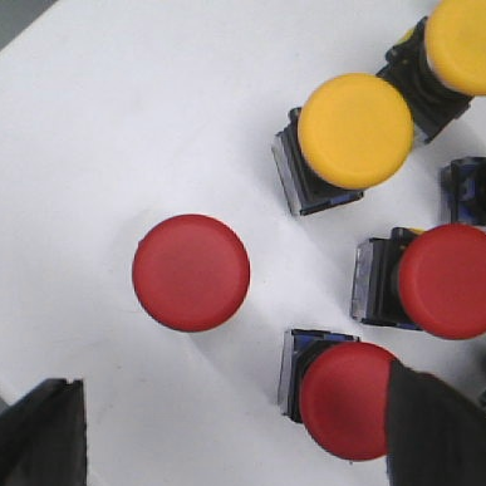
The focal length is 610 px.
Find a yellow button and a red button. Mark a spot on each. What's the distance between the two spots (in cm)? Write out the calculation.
Yellow button: at (354, 124), depth ≈ 20.3 cm
Red button: at (190, 263), depth ≈ 19.7 cm
Offset in the image plane ≈ 7.0 cm
Depth offset = 20.3 - 19.7 = 0.6 cm
Total distance = √(offset in the image plane² + depth offset²) = √(7.0² + 0.6²) = 7.0 cm
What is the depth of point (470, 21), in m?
0.208
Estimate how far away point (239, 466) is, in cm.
27.0
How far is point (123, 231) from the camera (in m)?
0.271
